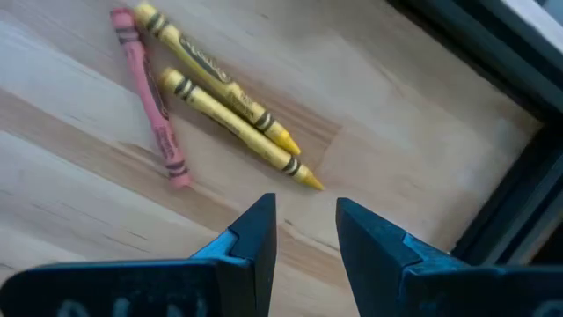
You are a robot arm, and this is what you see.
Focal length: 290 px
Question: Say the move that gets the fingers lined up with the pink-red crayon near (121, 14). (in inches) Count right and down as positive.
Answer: [-3.2, -2.8]

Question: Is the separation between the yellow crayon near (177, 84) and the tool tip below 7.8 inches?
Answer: yes

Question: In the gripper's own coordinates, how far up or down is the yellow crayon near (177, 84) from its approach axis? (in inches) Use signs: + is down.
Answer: -1.7

